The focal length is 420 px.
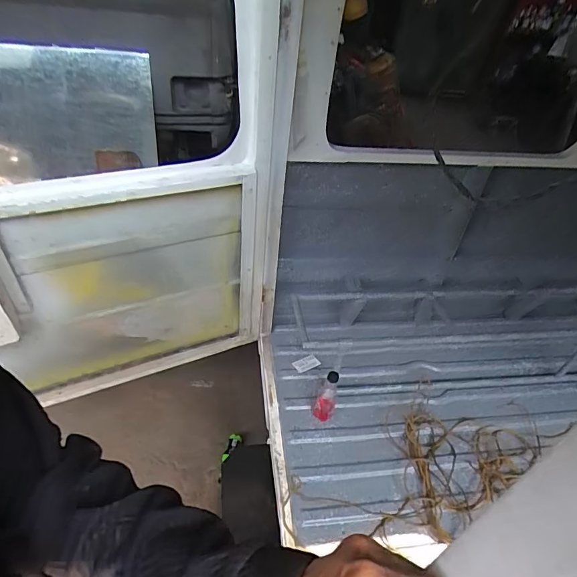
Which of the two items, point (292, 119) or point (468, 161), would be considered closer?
point (292, 119)

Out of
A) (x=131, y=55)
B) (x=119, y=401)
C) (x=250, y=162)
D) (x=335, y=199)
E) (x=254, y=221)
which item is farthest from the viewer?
(x=131, y=55)

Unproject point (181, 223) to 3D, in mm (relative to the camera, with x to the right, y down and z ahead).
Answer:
(-264, -160, 1033)

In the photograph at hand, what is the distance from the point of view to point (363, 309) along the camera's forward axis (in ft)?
5.082

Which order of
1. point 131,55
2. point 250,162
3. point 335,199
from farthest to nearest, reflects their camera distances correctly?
point 131,55
point 335,199
point 250,162

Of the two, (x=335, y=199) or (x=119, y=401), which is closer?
(x=335, y=199)

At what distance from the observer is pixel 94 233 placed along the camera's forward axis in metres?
0.963

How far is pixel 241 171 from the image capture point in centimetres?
101.0

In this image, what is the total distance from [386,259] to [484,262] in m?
0.358

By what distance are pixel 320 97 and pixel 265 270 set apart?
1.774 feet

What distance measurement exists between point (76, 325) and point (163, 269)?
11.68 inches

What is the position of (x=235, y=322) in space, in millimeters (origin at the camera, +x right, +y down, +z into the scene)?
(-172, 111, 1353)

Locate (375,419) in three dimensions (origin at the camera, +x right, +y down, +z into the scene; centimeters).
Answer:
(26.9, 40.6, 129.7)

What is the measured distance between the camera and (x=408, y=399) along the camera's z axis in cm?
135.4

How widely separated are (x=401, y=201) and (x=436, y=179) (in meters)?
0.115

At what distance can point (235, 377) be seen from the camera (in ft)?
7.042

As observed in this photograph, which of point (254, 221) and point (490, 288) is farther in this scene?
point (490, 288)

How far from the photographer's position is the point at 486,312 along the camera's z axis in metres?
1.572

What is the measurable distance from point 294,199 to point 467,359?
0.850 meters

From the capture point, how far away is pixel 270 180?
1161 mm

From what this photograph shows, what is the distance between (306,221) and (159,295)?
0.494m

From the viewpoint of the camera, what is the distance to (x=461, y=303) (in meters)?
1.517

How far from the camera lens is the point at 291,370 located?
1.415 metres
